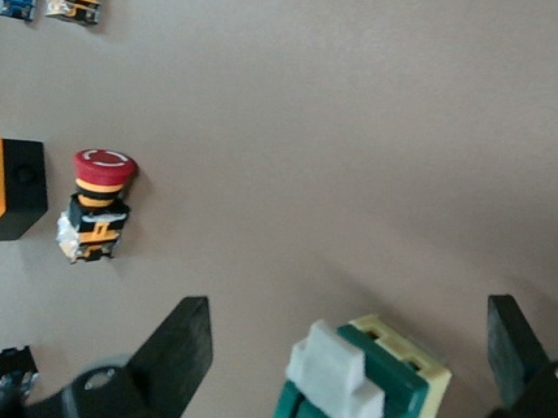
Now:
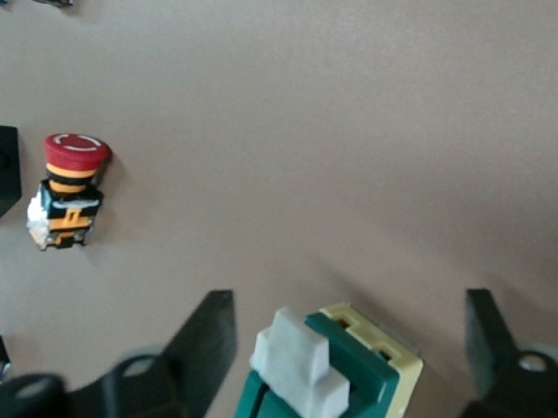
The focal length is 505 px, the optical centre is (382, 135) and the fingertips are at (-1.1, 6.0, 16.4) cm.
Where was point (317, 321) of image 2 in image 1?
[349, 333]
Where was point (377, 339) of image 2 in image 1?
[406, 350]
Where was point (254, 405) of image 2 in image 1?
[290, 414]
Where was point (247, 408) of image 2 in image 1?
[284, 417]
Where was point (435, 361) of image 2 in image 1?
[462, 370]
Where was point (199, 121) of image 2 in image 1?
[225, 137]
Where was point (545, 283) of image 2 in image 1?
out of view
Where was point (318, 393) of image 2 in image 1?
[354, 404]
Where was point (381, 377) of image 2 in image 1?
[411, 387]
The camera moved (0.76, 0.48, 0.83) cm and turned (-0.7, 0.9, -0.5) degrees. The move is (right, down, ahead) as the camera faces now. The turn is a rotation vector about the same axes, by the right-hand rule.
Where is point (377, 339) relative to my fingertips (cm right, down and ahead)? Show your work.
Match in image 1: (406, 350)
Lens distortion: small
Without the rotation = (406, 350) rotated by (0.7, -0.9, 0.5) degrees = (396, 343)
Shift in x = 396 − 377 = 19 px
Pixels from centre = 396 − 382 = 14 px
Depth = (focal length × move right − pixels from centre × move ahead) ÷ shift = (505 × 0.76 − 14 × 0.83) ÷ 19 = (383.8 − 11.62) ÷ 19 = 372.18 ÷ 19 = 19.6 cm
Right of the camera = (x − centre x) × depth ÷ focal length = (377 − 382) × 19.6 ÷ 505 = -0.2 cm
Down from the camera = (y − centre y) × depth ÷ focal length = (339 − 135) × 19.6 ÷ 505 = 7.9 cm
From the fingertips = (right, down, depth) − fingertips = (-0.2, 7.9, 19.6) − (-1.1, 6.0, 16.4) = (0.9, 1.9, 3.2) cm
Between the fingers? no
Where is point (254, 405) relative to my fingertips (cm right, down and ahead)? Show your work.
Match in image 1: (290, 414)
Lens distortion: small
Without the rotation = (290, 414) rotated by (0.7, -0.9, 0.5) degrees = (280, 406)
Shift in x = 280 − 254 = 26 px
Pixels from centre = 280 − 382 = -102 px
Depth = (focal length × move right − pixels from centre × move ahead) ÷ shift = (505 × 0.76 − (-102) × 0.83) ÷ 26 = (383.8 − (-84.66)) ÷ 26 = 468.46 ÷ 26 = 18.0 cm
Right of the camera = (x − centre x) × depth ÷ focal length = (254 − 382) × 18.0 ÷ 505 = -4.6 cm
Down from the camera = (y − centre y) × depth ÷ focal length = (405 − 135) × 18.0 ÷ 505 = 9.6 cm
From the fingertips = (right, down, depth) − fingertips = (-4.6, 9.6, 18.0) − (-1.1, 6.0, 16.4) = (-3.5, 3.6, 1.6) cm
Between the fingers? no
